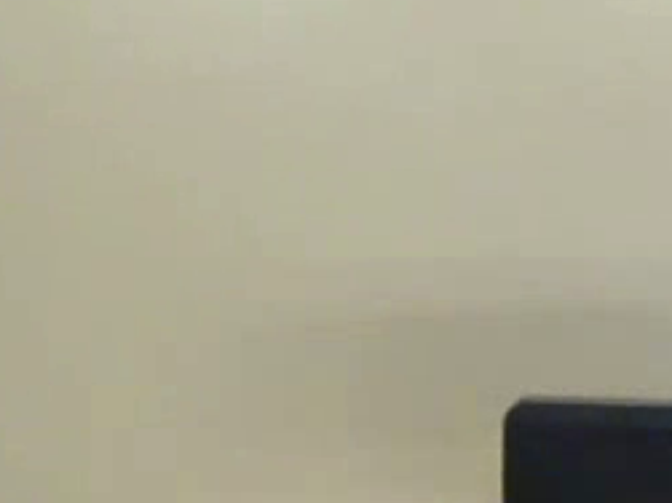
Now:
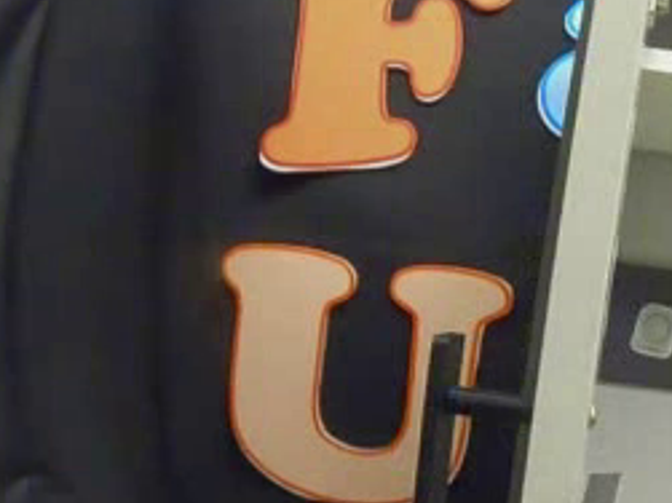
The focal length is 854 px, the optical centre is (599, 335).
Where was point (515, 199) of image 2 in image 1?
hidden
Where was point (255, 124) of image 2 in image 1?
out of view
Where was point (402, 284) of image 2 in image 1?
hidden
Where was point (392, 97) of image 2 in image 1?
hidden
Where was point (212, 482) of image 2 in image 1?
out of view
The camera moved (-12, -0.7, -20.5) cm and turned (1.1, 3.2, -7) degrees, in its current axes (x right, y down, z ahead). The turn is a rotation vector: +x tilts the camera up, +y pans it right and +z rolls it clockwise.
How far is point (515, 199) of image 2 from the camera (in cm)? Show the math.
Same point in image 1: hidden, so can't triangulate
Depth ≈ 56.6 cm
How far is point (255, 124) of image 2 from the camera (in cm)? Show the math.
Same point in image 1: out of view, so can't triangulate
Depth ≈ 55.1 cm
